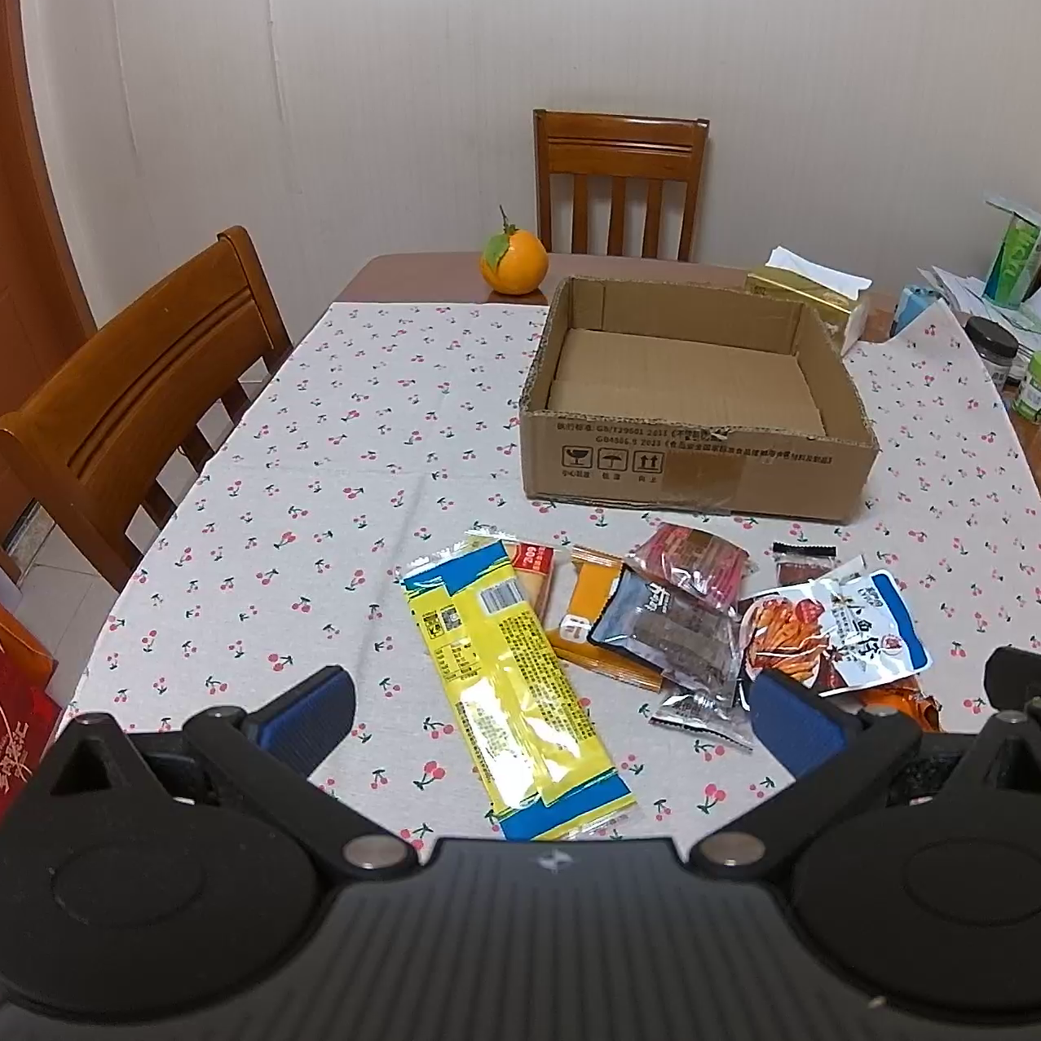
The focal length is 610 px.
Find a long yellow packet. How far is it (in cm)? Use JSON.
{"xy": [522, 719], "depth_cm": 30.8}
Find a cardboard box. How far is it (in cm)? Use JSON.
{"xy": [663, 394], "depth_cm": 52.4}
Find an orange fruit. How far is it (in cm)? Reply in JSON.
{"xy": [513, 262], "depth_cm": 65.0}
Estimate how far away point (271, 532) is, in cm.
42.4
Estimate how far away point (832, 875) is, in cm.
5.1
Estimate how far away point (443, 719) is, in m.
0.33
